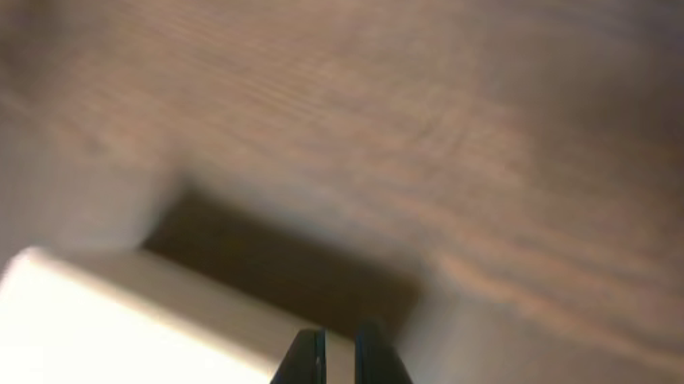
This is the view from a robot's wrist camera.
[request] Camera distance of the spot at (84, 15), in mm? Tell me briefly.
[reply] I'd say 338 mm.
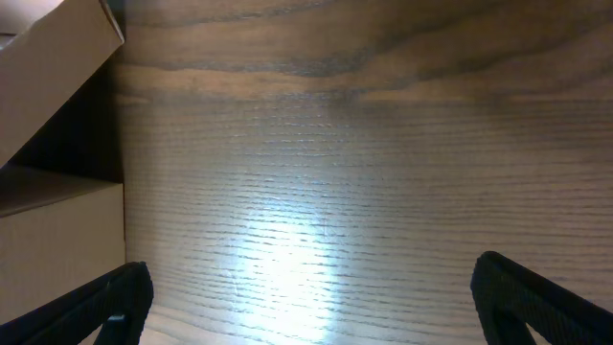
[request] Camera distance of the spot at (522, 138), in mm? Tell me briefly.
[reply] I'd say 159 mm.
